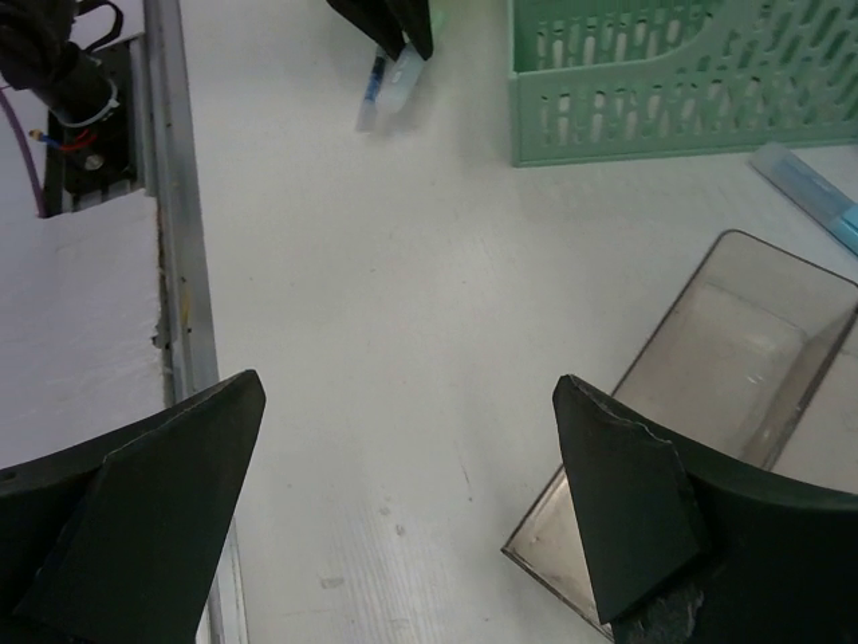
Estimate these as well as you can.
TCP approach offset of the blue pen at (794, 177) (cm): 23.3
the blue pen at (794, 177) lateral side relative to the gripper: right
